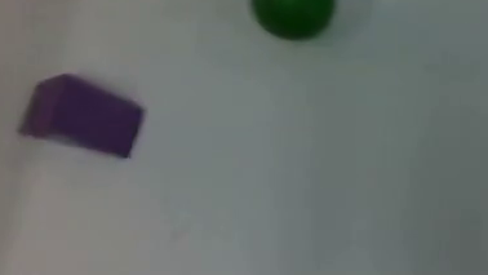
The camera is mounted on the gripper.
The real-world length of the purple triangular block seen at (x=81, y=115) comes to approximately 0.058m.
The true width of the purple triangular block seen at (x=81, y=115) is 0.031m.
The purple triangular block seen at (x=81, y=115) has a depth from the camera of 0.380m.
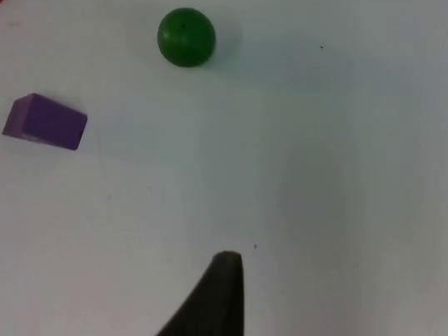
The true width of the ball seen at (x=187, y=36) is 0.044m.
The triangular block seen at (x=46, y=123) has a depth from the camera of 0.369m.
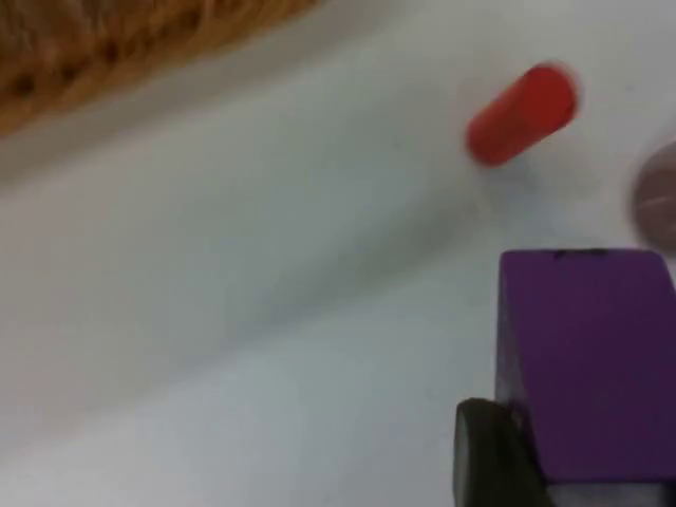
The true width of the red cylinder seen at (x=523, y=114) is 0.027m.
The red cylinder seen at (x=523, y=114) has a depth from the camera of 0.283m.
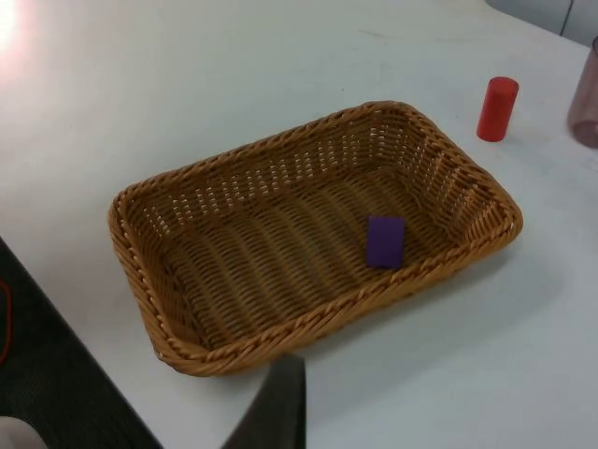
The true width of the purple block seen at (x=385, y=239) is 0.029m.
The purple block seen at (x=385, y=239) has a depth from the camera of 0.469m.
